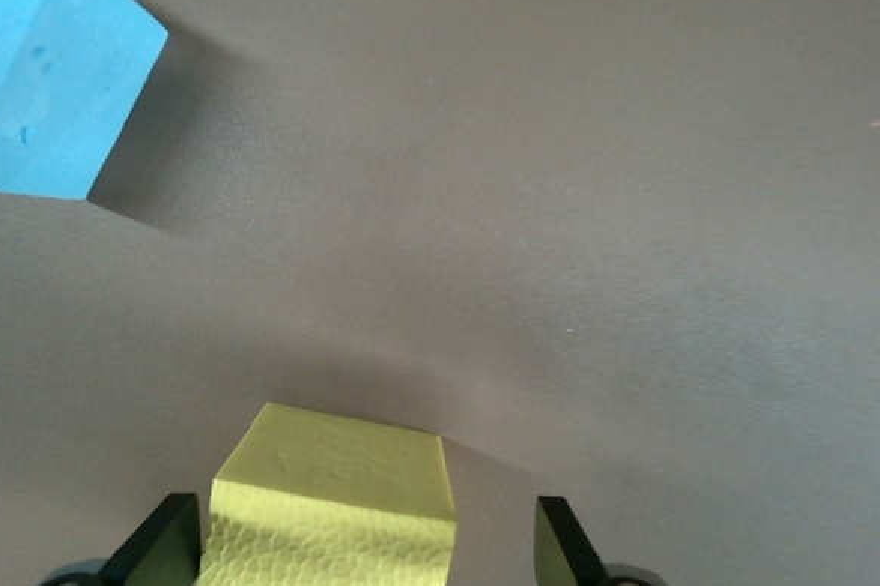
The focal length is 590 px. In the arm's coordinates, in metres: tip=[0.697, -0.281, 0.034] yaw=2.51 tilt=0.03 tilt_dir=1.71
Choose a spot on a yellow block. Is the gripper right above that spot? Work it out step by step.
Yellow block: pixel (327, 559)
Spot straight below the gripper: (366, 530)
Gap right in the picture ≈ -0.009 m
Gap up in the picture ≈ 0.005 m, ignoring height (the point only appears below the landing spot because of the viewpoint)
Picture right, in the arm's axes = (cos(yaw), sin(yaw)) = (cos(2.51), sin(2.51)) = (-0.807, 0.590)
Picture up, in the arm's axes = (-sin(yaw), cos(yaw)) = (-0.590, -0.807)
Move = gap right * picture right + gap up * picture up = -0.009 * (-0.807, 0.590) + 0.005 * (-0.590, -0.807) = (0.004, -0.009) m
Target = tip + move = (0.697, -0.281) + (0.004, -0.009) = (0.701, -0.290) m
Length of the move = sqrt(0.004^2 + (-0.009)^2) = 0.010 m
Lined up (within 0.02 m)? 0.010 < 0.02, so yes
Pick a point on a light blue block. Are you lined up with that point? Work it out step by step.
Light blue block: pixel (39, 54)
Spot straight below the gripper: (366, 530)
Gap right in the picture ≈ -0.071 m
Gap up in the picture ≈ 0.125 m
Picture right, in the arm's axes = (cos(yaw), sin(yaw)) = (cos(2.51), sin(2.51)) = (-0.807, 0.590)
Picture up, in the arm's axes = (-sin(yaw), cos(yaw)) = (-0.590, -0.807)
Move = gap right * picture right + gap up * picture up = -0.071 * (-0.807, 0.590) + 0.125 * (-0.590, -0.807) = (-0.016, -0.143) m
Target = tip + move = (0.697, -0.281) + (-0.016, -0.143) = (0.681, -0.424) m
Length of the move = sqrt((-0.016)^2 + (-0.143)^2) = 0.144 m
Lined up (within 0.02 m)? 0.144 >= 0.02, so no
